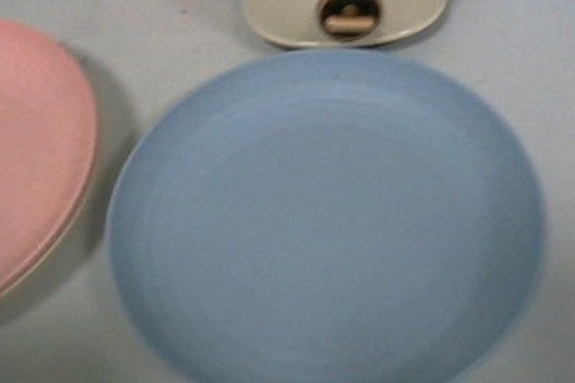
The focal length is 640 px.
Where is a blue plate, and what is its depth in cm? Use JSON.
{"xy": [328, 225], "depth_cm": 35.1}
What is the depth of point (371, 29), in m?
0.381
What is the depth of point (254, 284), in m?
0.337
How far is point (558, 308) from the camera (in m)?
0.323
